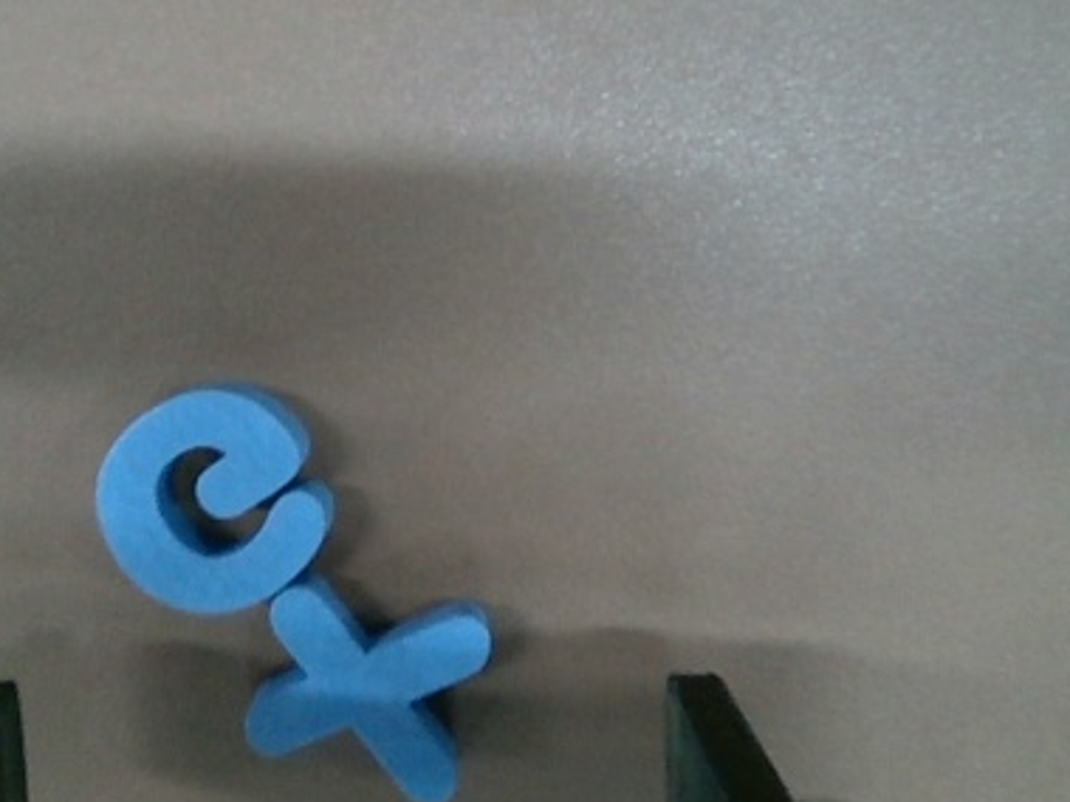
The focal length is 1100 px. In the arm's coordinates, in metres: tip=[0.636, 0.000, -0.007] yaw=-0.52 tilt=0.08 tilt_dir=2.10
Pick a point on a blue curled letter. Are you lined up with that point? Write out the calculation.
Blue curled letter: pixel (196, 574)
Where the gripper would land: (346, 695)
Error right in the image ≈ -0.019 m
Error up in the image ≈ 0.021 m
Image right, in the arm's axes = (cos(yaw), sin(yaw)) = (cos(-0.52), sin(-0.52)) = (0.868, -0.497)
Image up, in the arm's axes = (-sin(yaw), cos(yaw)) = (0.497, 0.868)
Move = error right * image right + error up * image up = -0.019 * (0.868, -0.497) + 0.021 * (0.497, 0.868) = (-0.006, 0.028) m
Goal = tip + move = (0.636, 0.000) + (-0.006, 0.028) = (0.630, 0.028) m
Length of the move = sqrt((-0.006)^2 + 0.028^2) = 0.029 m
Lined up (within 0.02 m)? 0.029 >= 0.02, so no
